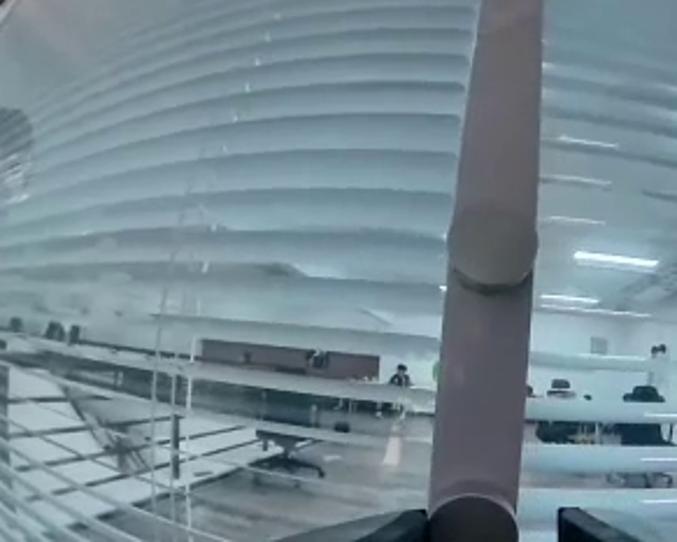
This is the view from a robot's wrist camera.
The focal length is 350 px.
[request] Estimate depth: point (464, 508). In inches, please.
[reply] 3.0 inches.
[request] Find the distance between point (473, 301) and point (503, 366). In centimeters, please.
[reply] 2.4 centimeters.
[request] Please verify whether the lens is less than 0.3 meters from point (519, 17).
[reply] Yes.
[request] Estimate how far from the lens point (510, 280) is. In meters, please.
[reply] 0.101 meters.
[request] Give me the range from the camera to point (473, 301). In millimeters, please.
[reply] 104 millimeters.
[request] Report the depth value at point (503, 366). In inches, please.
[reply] 3.6 inches.
